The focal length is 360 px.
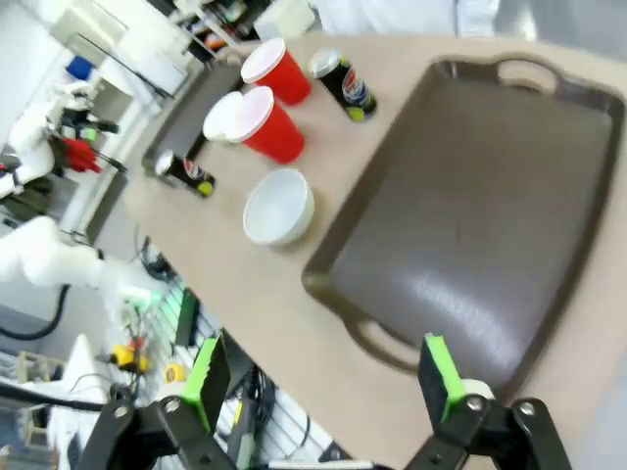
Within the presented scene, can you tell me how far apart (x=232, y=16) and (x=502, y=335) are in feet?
10.395

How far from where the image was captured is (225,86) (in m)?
0.827

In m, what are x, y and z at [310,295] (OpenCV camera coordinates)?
(-0.010, 0.063, 0.422)

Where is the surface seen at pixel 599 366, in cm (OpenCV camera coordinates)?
(25.2, 11.1, 23.4)

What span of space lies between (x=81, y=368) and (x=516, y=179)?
1.279 m

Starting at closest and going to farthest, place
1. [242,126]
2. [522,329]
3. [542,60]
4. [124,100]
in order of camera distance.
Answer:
1. [522,329]
2. [542,60]
3. [242,126]
4. [124,100]

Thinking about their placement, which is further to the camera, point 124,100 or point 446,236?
point 124,100

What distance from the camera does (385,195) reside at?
0.439m

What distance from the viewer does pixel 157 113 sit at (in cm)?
394.0

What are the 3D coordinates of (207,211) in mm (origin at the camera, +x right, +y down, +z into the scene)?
(-217, -62, 672)

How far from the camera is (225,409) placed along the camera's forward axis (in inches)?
25.81

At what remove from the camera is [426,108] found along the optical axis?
454mm

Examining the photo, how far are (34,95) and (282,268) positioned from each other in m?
4.288

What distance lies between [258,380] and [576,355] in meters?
0.530

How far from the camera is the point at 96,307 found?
3026 mm

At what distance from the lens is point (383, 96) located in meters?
0.515

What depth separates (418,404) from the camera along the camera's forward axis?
1.060 feet

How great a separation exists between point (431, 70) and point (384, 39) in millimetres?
180

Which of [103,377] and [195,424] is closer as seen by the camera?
[195,424]

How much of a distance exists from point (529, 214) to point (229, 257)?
1.472ft

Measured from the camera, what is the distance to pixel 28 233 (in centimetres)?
69.6

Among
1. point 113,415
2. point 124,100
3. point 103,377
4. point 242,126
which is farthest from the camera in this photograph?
point 124,100

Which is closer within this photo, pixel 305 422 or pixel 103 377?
pixel 305 422
